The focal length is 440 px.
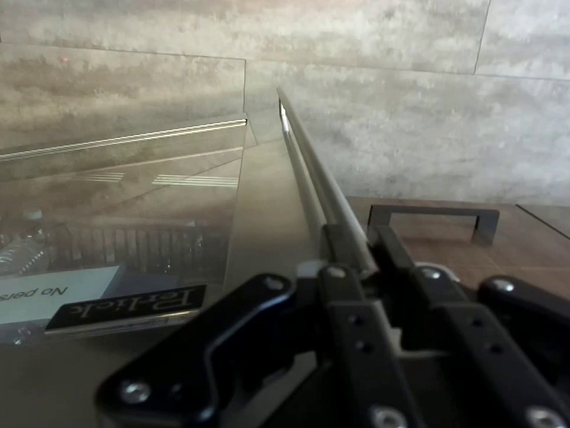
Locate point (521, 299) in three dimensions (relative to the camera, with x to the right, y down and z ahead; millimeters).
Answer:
(62, 22, 115)

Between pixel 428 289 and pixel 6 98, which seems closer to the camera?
pixel 428 289

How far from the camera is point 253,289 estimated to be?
11.9 cm

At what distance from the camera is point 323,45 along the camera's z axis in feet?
2.773

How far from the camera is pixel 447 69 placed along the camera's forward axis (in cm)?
87.6

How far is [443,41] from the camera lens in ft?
2.807

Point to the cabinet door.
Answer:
(268, 208)

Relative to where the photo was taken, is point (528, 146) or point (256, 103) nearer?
point (256, 103)

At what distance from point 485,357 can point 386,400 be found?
26mm

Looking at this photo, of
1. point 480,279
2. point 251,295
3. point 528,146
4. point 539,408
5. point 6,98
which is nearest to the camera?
point 539,408

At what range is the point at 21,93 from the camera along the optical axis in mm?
844

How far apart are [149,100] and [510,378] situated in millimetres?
883

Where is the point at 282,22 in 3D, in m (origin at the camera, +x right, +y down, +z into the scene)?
(-0.004, -0.363, 0.825)

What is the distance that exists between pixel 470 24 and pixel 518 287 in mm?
873

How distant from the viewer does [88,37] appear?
81.4 centimetres

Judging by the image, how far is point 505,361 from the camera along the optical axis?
8.4 centimetres

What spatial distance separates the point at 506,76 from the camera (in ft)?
2.915

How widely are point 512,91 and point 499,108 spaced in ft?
0.129
